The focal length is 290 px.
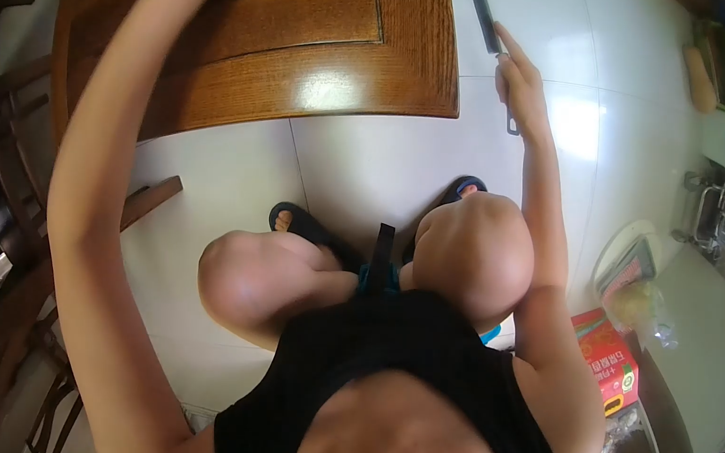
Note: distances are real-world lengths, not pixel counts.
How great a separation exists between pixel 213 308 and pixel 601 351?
1.162 m

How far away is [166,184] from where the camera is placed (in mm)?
658

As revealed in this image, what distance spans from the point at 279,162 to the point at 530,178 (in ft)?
1.789

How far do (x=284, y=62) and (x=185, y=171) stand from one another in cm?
68.0

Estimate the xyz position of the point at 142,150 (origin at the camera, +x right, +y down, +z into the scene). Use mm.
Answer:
(-683, -247, 690)

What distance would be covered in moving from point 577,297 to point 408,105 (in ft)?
3.353

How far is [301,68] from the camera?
0.586 ft

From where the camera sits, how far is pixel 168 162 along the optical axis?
69.3cm

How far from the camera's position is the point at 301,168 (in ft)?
2.175

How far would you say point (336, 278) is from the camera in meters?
0.459

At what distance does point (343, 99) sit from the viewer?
7.38 inches

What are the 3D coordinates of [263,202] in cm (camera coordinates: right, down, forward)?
(-24.8, -6.1, 69.5)

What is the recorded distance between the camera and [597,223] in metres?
0.701

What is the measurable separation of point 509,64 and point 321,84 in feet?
0.761

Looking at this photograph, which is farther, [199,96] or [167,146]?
[167,146]

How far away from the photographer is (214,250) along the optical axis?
32.1 cm

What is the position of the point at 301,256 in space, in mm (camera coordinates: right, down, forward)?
(-87, 42, 405)

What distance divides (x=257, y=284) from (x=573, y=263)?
92.8 centimetres

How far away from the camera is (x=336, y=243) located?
2.356 feet
